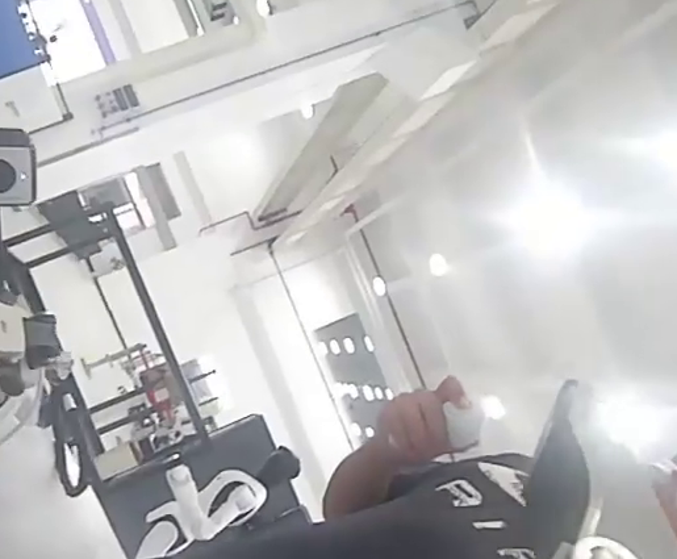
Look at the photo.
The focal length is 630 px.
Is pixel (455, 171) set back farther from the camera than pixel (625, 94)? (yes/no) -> Yes.
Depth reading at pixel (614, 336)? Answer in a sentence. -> The camera is separated from pixel (614, 336) by 20.1 feet.
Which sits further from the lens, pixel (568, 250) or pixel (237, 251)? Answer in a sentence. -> Of pixel (237, 251) and pixel (568, 250), the one sitting further away is pixel (237, 251).
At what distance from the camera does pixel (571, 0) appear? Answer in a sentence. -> In camera coordinates, pixel (571, 0) has a depth of 19.9 feet.
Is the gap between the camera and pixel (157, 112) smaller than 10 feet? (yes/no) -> No.
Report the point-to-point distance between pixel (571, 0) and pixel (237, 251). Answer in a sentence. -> As the crow flies, pixel (571, 0) to pixel (237, 251) is 13.7 feet.
